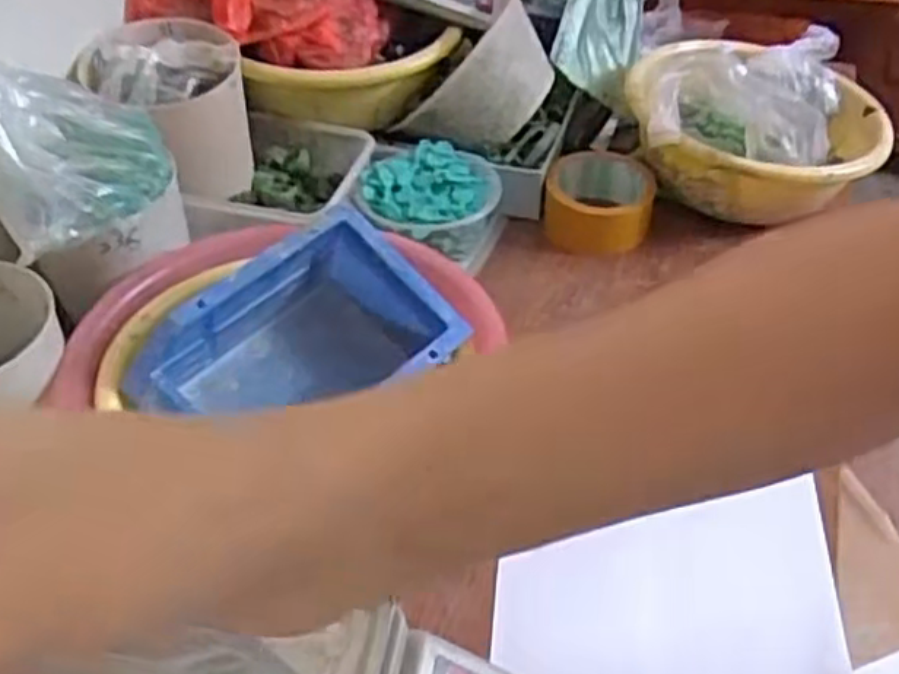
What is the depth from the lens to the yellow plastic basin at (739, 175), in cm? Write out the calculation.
Edges: (627, 78), (882, 167)
Actual span across the view ≈ 24.0 cm
Apparent span = √((882 - 627)² + (167 - 78)²) = 270 px
Focal length ≈ 910 px
Depth = focal length · actual span / apparent span = 910 · 24.0 / 270 = 80.9 cm
